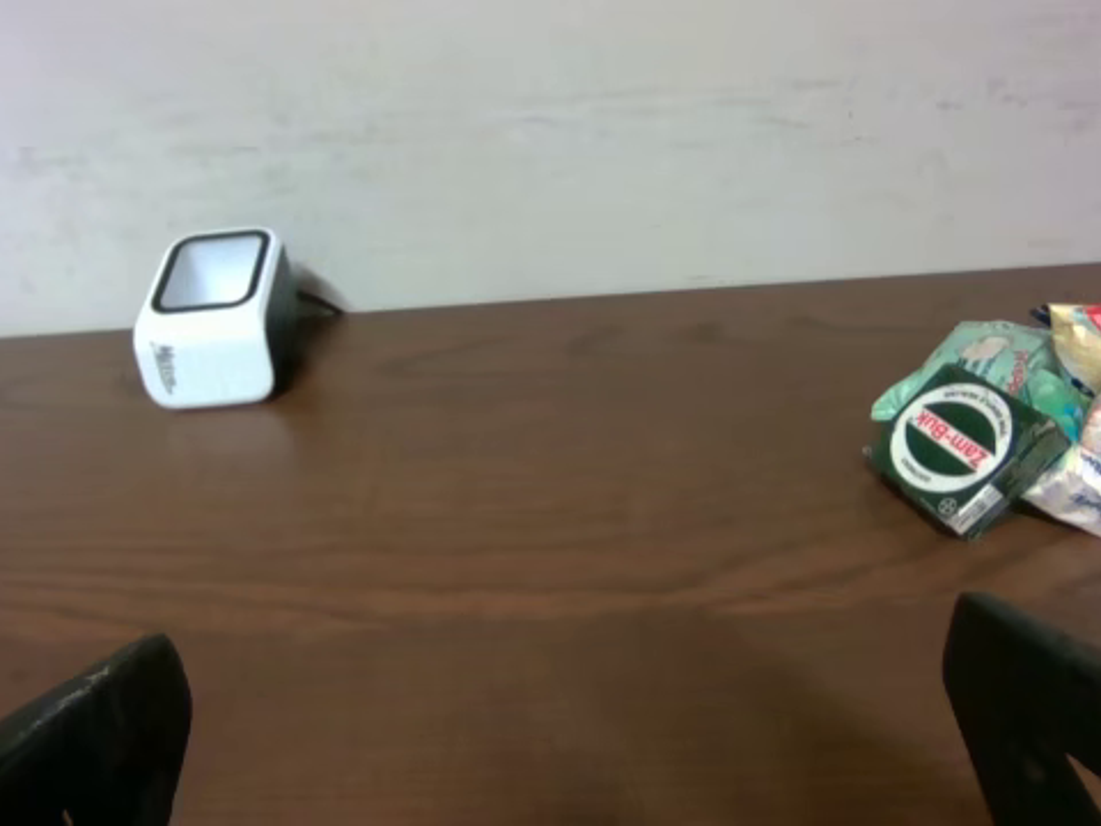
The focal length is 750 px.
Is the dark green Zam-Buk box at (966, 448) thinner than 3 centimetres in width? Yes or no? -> No.
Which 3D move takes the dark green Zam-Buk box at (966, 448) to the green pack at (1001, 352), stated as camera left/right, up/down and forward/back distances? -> 5 centimetres to the right, 5 centimetres up and 6 centimetres forward.
